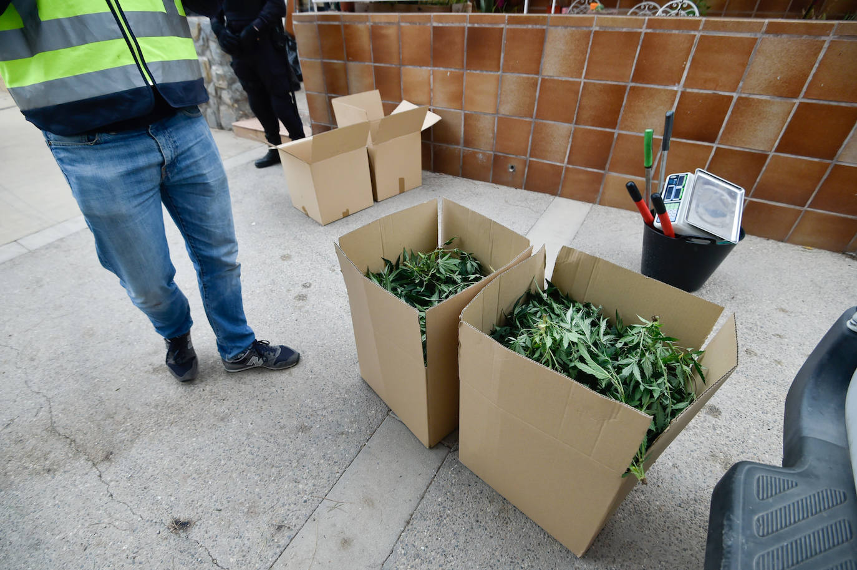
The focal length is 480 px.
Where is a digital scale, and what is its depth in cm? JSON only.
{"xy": [703, 206], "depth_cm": 188.8}
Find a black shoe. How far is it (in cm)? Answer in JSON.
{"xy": [263, 357], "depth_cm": 172.3}
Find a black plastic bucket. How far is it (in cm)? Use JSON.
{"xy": [682, 258], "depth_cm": 188.0}
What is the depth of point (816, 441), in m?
1.004
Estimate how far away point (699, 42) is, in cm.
214.9
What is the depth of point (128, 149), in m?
1.248
